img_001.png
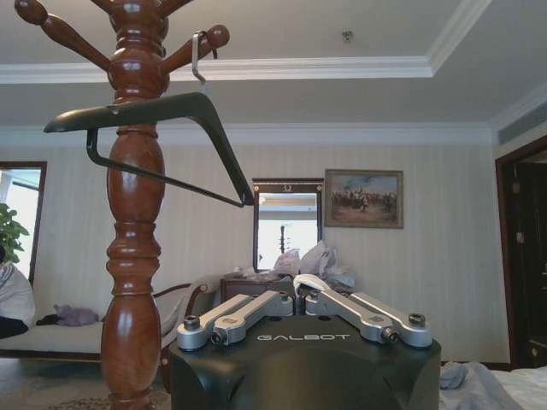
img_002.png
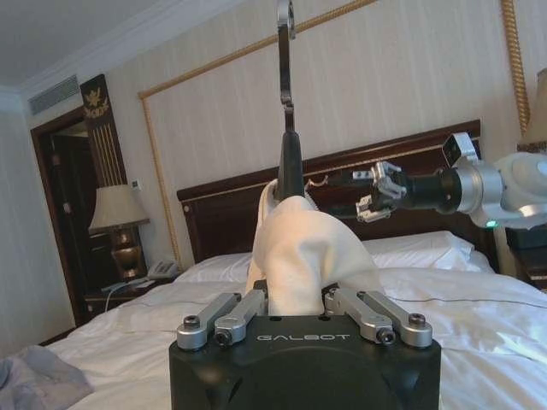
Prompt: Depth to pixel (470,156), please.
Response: 50 cm

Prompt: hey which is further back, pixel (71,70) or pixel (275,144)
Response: Pixel (71,70)

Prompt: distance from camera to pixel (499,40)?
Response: 160 cm

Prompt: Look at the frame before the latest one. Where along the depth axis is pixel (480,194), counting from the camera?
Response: 347 cm

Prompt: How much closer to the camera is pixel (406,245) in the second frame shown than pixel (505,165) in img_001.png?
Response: 178 cm

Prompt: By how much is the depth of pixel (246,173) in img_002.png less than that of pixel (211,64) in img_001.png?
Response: 41 cm

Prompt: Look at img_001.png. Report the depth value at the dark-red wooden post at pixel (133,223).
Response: 48 cm

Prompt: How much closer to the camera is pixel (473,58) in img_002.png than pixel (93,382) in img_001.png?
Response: 113 cm

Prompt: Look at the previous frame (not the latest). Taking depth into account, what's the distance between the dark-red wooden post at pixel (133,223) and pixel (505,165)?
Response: 384 cm

